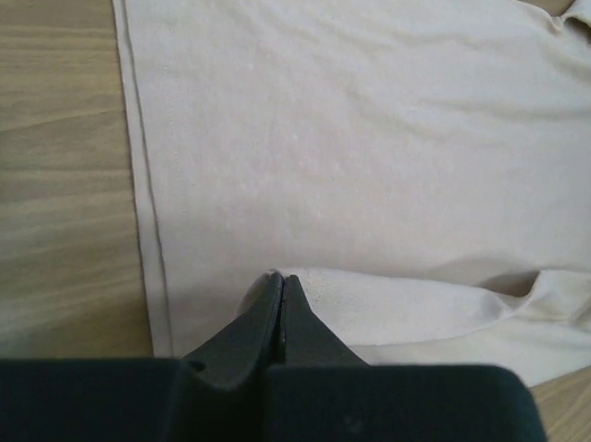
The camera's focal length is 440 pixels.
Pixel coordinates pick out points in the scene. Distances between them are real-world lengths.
Query: what is distance between the point at x=453, y=81 and the point at x=319, y=106
Answer in a sentence.
Result: The real-world distance between the point at x=453, y=81 and the point at x=319, y=106 is approximately 133 mm.
Query: Is the camera more than 100 mm away from the point at x=521, y=368? Answer yes or no.
Result: yes
Query: In this picture, how far from the camera is the point at x=319, y=106? Answer in a sentence.
Result: The distance between the camera and the point at x=319, y=106 comes out to 277 mm.
Query: What distance separates the point at x=225, y=311 from the camera? Answer in a sentence.
Result: Measured from the camera, the point at x=225, y=311 is 229 mm away.
Query: What distance separates the point at x=471, y=171 from the camera? Answer in a sentence.
Result: Seen from the camera, the point at x=471, y=171 lies at a depth of 339 mm.
Query: Find which of the point at x=146, y=165 and the point at x=453, y=81 lies farther from the camera. Answer in a sentence.
Result: From the camera's viewpoint, the farther of the point at x=146, y=165 and the point at x=453, y=81 is the point at x=453, y=81.
